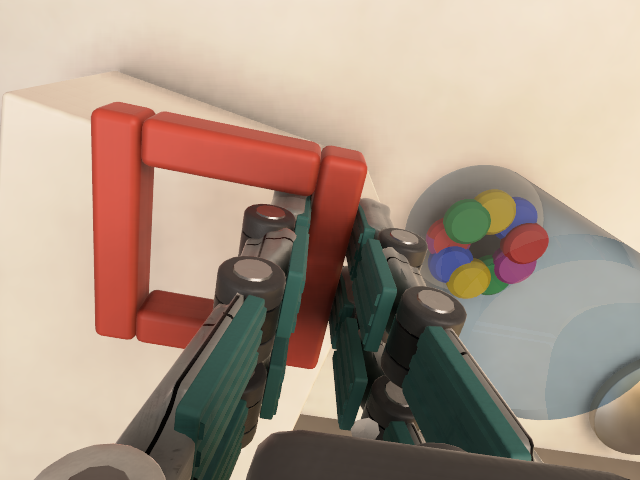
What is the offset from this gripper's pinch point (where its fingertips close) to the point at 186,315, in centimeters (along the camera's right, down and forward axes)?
(-5.0, 1.6, 1.4)

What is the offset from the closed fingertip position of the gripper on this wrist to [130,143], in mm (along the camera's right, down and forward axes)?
(-57, -41, -17)

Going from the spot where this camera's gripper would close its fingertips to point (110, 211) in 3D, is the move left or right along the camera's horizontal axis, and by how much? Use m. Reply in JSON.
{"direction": "left", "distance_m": 0.068}

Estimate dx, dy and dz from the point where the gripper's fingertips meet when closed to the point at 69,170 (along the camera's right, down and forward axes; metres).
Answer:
(-0.127, -0.047, 0.073)

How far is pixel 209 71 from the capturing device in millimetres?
325

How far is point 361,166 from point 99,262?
0.094 meters

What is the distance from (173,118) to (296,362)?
3.84 inches

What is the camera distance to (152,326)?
162 mm

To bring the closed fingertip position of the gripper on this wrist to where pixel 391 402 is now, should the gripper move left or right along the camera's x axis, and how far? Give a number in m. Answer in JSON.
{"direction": "right", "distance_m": 0.017}

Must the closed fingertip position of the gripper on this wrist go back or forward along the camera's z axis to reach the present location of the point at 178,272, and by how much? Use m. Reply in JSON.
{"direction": "forward", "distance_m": 0.099}

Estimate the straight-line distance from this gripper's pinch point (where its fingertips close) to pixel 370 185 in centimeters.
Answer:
15.2

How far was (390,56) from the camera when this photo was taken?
0.322 meters

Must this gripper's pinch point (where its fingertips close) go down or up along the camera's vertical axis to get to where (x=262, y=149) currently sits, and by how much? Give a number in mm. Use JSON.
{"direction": "up", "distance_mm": 40}

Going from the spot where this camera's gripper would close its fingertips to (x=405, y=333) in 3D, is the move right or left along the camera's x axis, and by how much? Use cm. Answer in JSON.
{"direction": "right", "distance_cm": 1.9}

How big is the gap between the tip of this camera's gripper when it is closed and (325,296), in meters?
0.010

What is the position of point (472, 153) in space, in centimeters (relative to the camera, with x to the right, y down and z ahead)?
(12.2, -6.9, 35.3)

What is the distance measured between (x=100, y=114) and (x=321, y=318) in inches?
3.82

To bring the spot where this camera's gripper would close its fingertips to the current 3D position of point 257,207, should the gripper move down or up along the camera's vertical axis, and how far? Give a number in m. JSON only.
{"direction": "up", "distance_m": 0.022}

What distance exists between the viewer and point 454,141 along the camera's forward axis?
349mm

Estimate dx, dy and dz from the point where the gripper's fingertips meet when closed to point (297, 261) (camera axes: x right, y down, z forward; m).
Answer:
(-0.006, -0.007, -0.044)
